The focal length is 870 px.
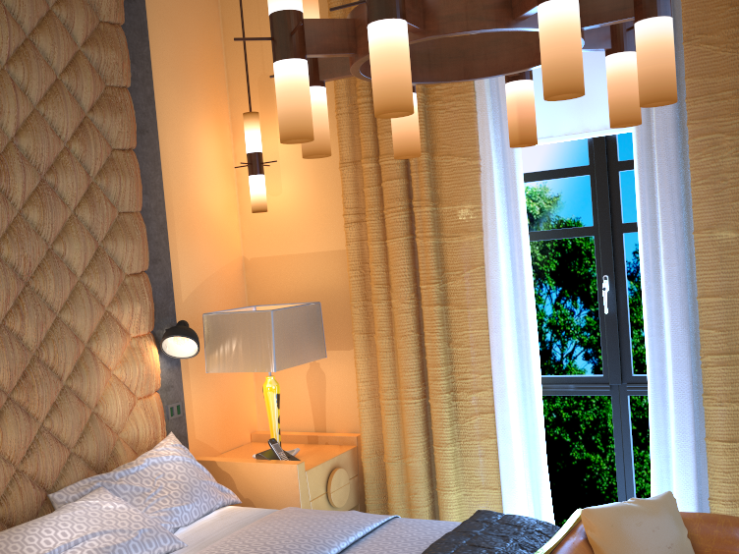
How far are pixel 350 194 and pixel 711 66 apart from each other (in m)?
1.75

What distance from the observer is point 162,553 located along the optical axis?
3.32m

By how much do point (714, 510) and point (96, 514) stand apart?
262 centimetres

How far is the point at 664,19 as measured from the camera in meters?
2.10

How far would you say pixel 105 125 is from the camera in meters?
3.98

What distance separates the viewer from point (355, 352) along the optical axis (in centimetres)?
449

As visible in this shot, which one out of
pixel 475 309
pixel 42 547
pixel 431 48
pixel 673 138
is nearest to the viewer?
pixel 431 48

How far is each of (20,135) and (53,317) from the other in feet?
2.50

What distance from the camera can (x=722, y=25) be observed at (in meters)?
3.68

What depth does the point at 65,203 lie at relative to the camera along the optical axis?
3.74m

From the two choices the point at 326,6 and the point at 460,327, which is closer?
the point at 460,327

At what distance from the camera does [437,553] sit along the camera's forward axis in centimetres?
296

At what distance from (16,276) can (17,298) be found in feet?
0.30

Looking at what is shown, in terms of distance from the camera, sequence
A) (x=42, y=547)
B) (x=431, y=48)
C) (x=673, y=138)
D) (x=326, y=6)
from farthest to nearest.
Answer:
(x=326, y=6) → (x=673, y=138) → (x=42, y=547) → (x=431, y=48)

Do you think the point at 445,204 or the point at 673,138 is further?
the point at 445,204

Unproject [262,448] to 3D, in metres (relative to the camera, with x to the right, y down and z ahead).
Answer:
(-0.59, 0.95, 4.76)

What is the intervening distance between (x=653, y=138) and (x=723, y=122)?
302 millimetres

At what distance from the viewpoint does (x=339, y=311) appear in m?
4.75

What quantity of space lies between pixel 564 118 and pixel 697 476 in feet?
5.90

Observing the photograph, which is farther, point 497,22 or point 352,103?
point 352,103

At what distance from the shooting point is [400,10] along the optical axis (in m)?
1.90

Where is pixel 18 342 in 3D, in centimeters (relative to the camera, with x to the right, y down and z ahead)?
(-141, 26, 344)

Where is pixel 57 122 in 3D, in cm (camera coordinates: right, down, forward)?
(-134, -66, 372)
